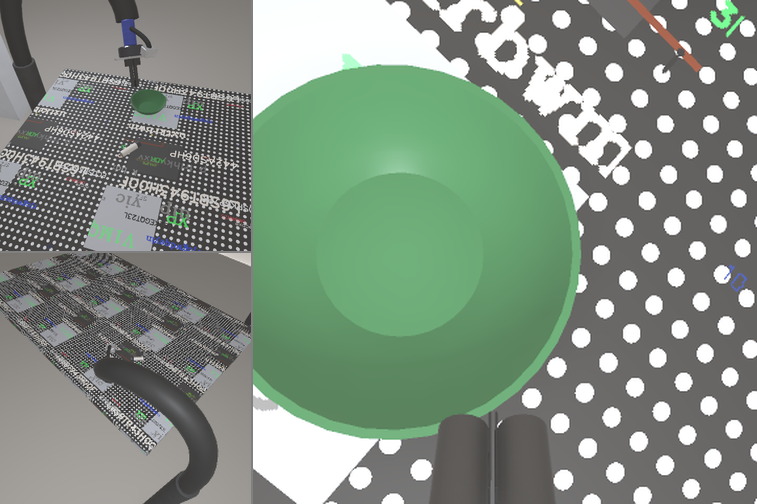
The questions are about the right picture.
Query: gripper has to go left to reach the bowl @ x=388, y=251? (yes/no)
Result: Yes.
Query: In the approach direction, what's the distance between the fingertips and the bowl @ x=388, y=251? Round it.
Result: 7 centimetres from the fingertips.
